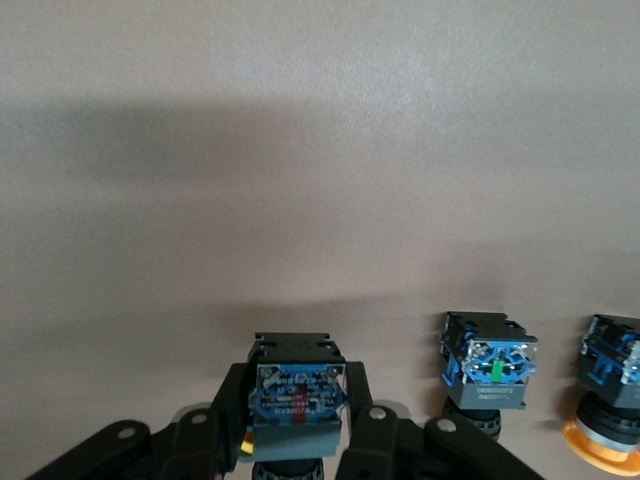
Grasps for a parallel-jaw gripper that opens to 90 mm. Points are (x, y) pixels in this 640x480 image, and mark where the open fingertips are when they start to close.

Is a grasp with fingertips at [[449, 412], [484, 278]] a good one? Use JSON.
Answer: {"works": true}

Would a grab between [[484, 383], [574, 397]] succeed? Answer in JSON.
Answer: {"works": false, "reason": "finger_hits_object"}

